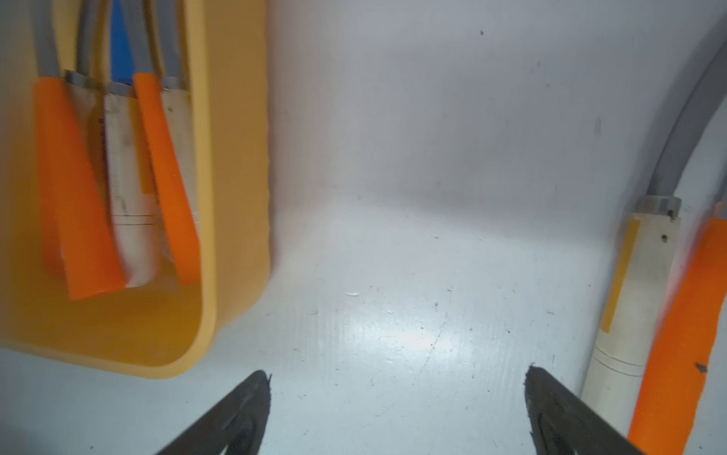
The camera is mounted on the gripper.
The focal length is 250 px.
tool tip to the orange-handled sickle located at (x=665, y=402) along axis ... 2.6 cm
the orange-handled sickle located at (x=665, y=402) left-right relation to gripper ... right
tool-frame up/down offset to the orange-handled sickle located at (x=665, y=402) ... down 5.4 cm
